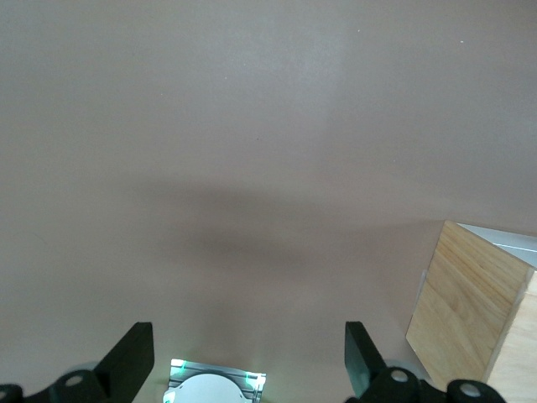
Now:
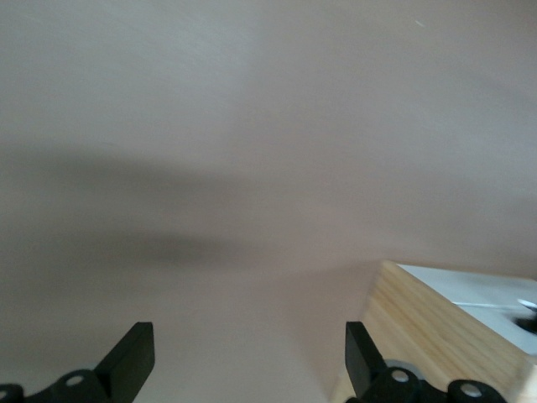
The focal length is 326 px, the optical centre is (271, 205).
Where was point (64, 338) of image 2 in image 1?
[230, 253]
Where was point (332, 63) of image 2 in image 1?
[391, 79]
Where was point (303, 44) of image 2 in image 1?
[370, 70]
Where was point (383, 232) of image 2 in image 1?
[441, 197]
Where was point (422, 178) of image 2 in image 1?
[473, 154]
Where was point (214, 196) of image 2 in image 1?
[315, 168]
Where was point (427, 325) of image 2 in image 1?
[472, 261]
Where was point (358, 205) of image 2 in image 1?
[418, 175]
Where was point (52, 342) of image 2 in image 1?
[224, 254]
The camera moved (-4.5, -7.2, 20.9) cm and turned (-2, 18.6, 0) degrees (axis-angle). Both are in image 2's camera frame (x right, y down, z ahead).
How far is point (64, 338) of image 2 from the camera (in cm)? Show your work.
Same point in image 1: (230, 253)
Lens distortion: small
Without the rotation = (230, 253) rotated by (2, -18.6, 0) degrees = (114, 246)
Disparity in y = 246 - 338 = -92 px
Pixels from centre = 246 - 205 = 41 px
Depth = (focal length * move down - pixels from centre * move ahead) / disparity = (326 * (-7.2) - 41 * 20.9) / (-92) = (-2347.2 - 856.9) / (-92) = -3204.1 / (-92) = 34.8 cm
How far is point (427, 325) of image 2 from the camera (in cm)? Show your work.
Same point in image 1: (472, 261)
Lens distortion: small
Without the rotation = (472, 261) rotated by (2, -18.6, 0) degrees = (346, 243)
Disparity in y = 243 - 325 = -82 px
Pixels from centre = 243 - 205 = 38 px
Depth = (focal length * move down - pixels from centre * move ahead) / disparity = (326 * (-7.2) - 38 * 20.9) / (-82) = (-2347.2 - 794.2) / (-82) = -3141.4 / (-82) = 38.3 cm
